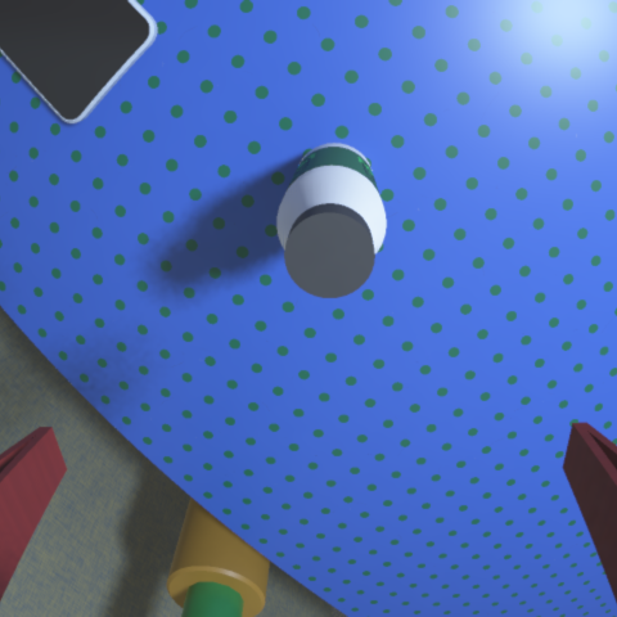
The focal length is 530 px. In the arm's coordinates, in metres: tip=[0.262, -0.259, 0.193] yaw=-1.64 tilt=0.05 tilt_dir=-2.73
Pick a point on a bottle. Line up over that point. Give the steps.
Bottle: at (332, 228)
Where the gripper would land: (319, 266)
Gap right in the image ≈ 0.005 m
Gap up in the image ≈ 0.013 m
Image right, in the arm's axes = (cos(yaw), sin(yaw)) = (cos(-1.64), sin(-1.64)) = (-0.069, -0.998)
Image up, in the arm's axes = (-sin(yaw), cos(yaw)) = (0.998, -0.069)
Move = gap right × image right + gap up × image up = 0.005 × (-0.069, -0.998) + 0.013 × (0.998, -0.069) = (0.013, -0.006) m
New position = tip + move = (0.262, -0.259) + (0.013, -0.006) = (0.275, -0.265) m
Length of the move = √(0.013² + (-0.006)²) = 0.014 m
Already lined up (within 0.02 m)? 0.014 < 0.02, so yes
